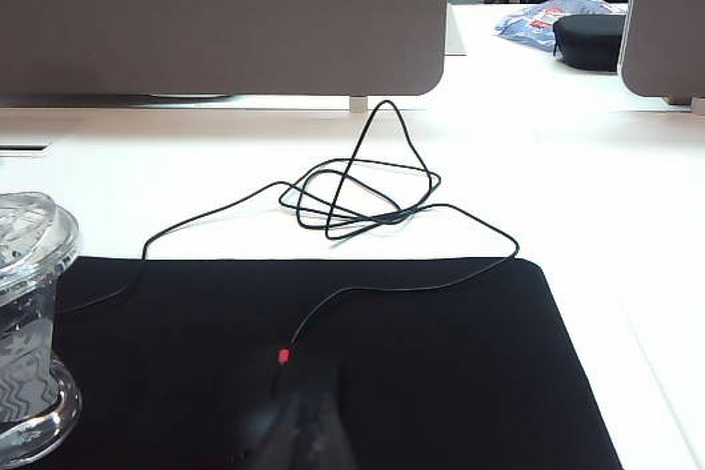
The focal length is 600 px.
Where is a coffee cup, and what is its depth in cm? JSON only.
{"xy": [1, 328], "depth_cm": 24.0}
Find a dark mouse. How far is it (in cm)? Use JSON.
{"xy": [263, 402], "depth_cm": 27.6}
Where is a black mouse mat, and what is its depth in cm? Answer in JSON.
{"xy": [469, 389], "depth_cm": 31.8}
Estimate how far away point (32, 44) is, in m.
0.716
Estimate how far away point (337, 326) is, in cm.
36.5
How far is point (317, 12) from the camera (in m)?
0.673
